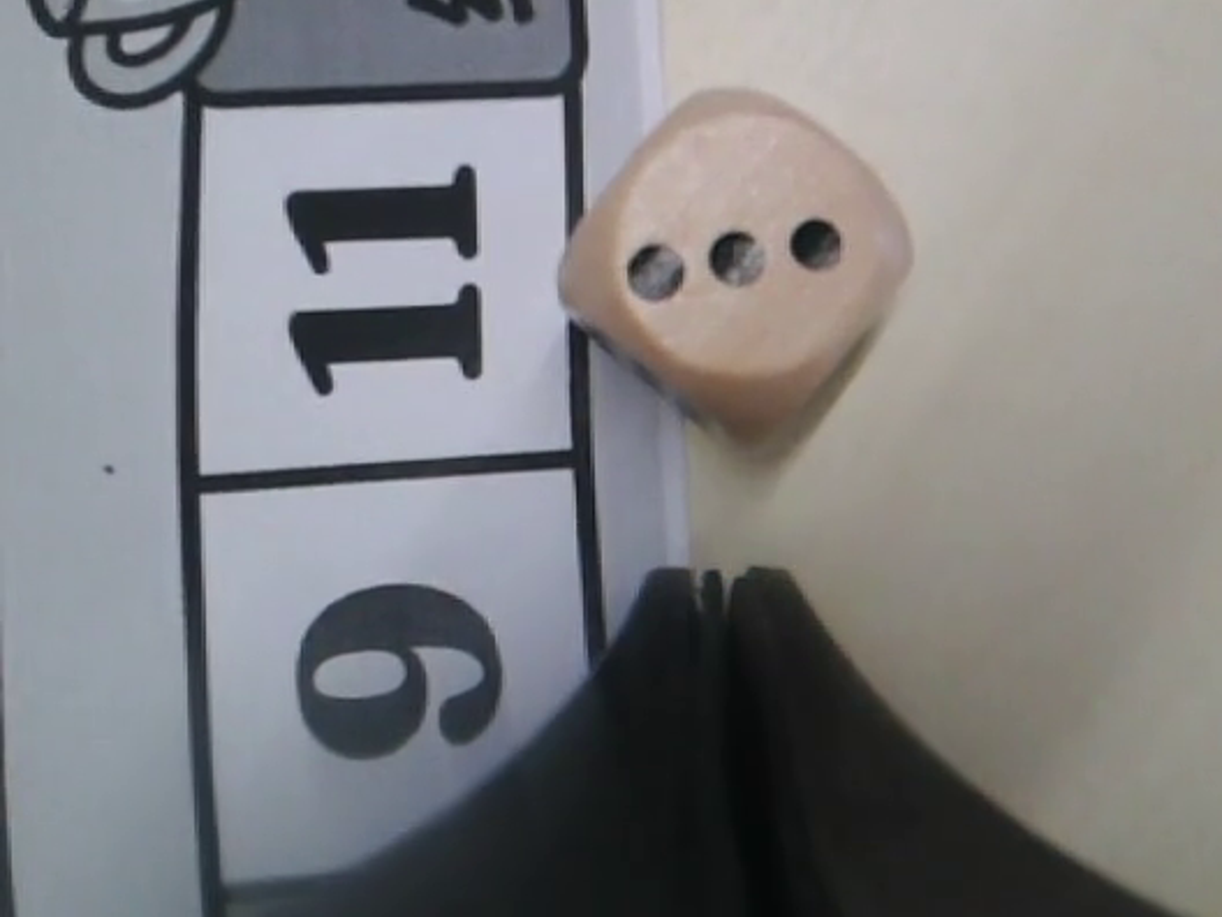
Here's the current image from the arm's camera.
Query: Planning a pinch grasp: is the die @ (737,262) narrower than the 40 mm finger gap? Write 1 for yes and 0 for no.
Result: 1
Query: depth of the die @ (737,262)
Report lengths in millimeters.
Result: 109 mm.
